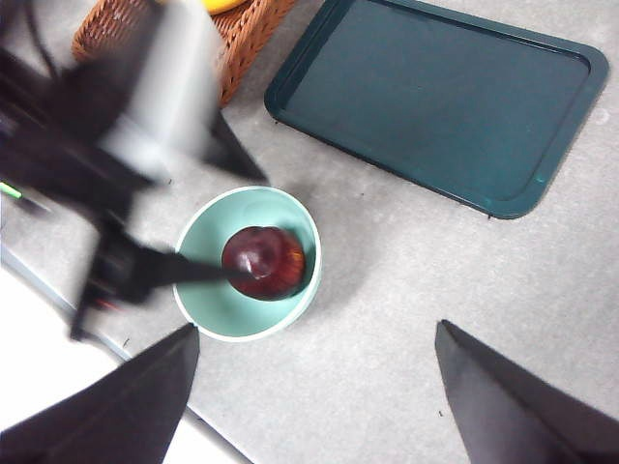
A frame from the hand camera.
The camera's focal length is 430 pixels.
how much further forward from the jaw tips to the bowl at (208, 324)
Answer in cm. Number only. 18.6
Along the gripper's pointing direction, would the plum at (263, 262) lie beyond a 10 cm advance? Write 1 for yes and 0 for no. 1
Measure the gap from the fingertips to the basket at (256, 23). Answer in cm. Number only. 35.2
left or right to line up w/ the plum at (263, 262)? left
Compute the lateral displacement of the bowl at (208, 324) from the center of the fingertips. Answer in cm. 8.5 left
